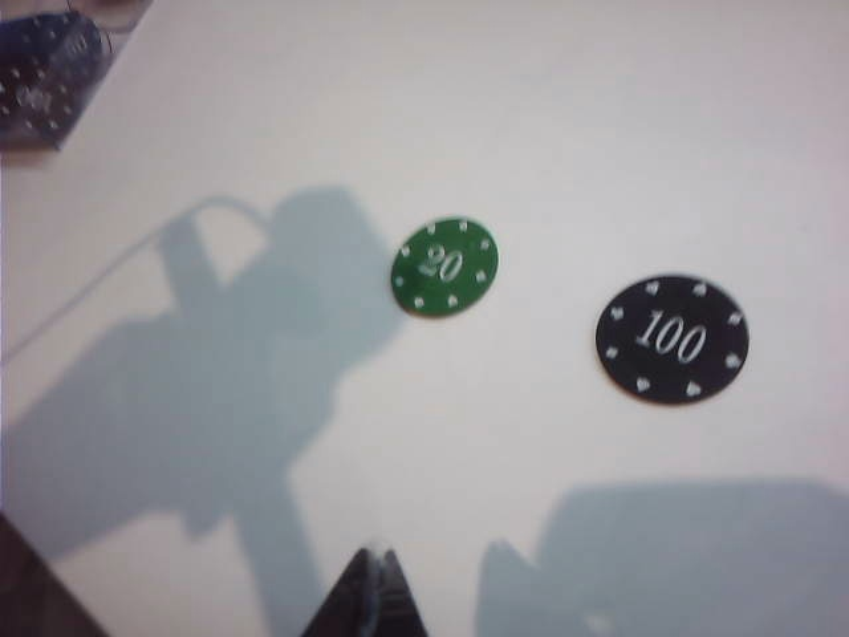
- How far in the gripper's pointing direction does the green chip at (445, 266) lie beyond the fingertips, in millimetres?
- 123 mm
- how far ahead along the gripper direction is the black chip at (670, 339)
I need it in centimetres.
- 7.8 cm
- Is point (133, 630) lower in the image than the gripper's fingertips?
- yes
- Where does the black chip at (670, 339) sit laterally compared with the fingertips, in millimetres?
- 73 mm right
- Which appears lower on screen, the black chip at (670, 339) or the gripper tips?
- the gripper tips
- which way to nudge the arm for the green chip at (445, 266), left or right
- right
